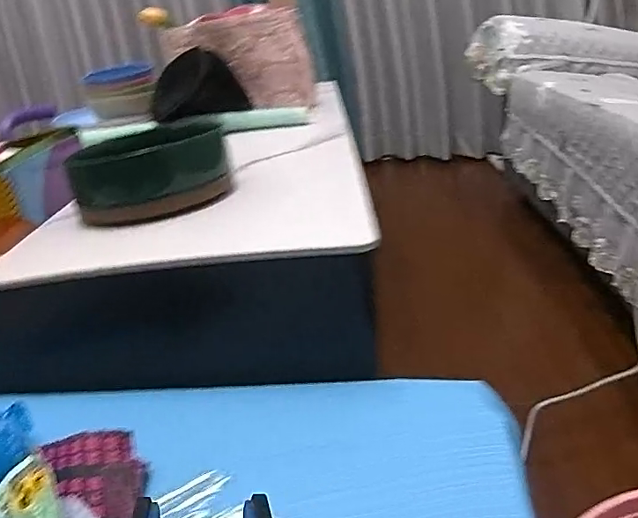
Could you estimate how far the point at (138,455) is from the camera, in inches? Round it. 12 inches.
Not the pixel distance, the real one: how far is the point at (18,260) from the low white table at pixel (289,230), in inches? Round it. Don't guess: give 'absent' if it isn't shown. 8 inches.
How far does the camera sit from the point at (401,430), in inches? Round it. 12 inches.
